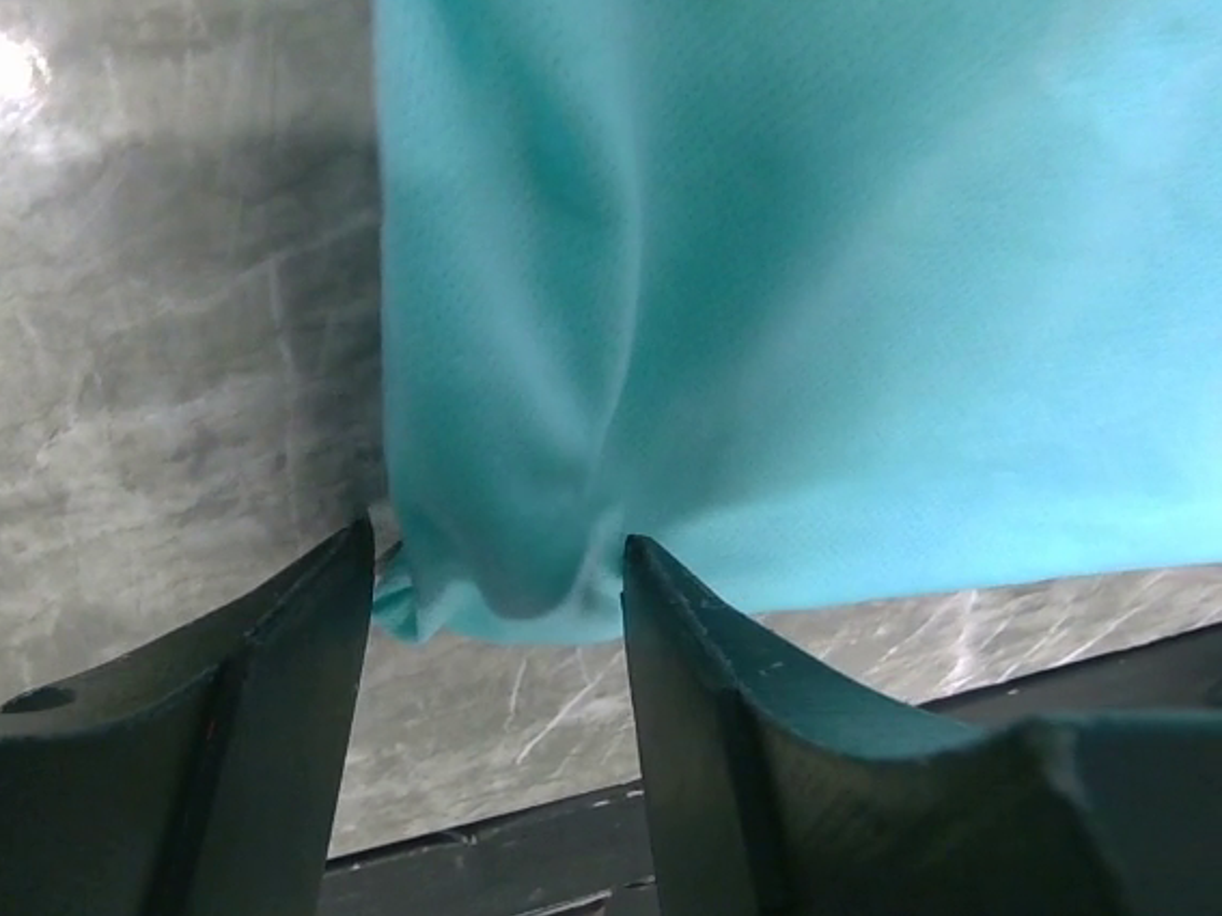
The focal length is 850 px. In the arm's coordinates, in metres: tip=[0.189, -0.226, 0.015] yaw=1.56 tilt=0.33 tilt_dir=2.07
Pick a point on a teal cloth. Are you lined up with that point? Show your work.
Teal cloth: at (802, 246)
Going straight down, the gripper lands at: (494, 546)
Error right in the image ≈ 0.048 m
Error up in the image ≈ 0.052 m
Image right, in the arm's axes = (cos(yaw), sin(yaw)) = (cos(1.56), sin(1.56)) = (0.011, 1.000)
Image up, in the arm's axes = (-sin(yaw), cos(yaw)) = (-1.000, 0.011)
Move = error right × image right + error up × image up = 0.048 × (0.011, 1.000) + 0.052 × (-1.000, 0.011) = (-0.051, 0.049) m
Goal = tip + move = (0.189, -0.226) + (-0.051, 0.049) = (0.138, -0.177) m
Length of the move = √((-0.051)² + 0.049²) = 0.071 m
Lined up (within 0.02 m)? 0.071 ≥ 0.02, so no
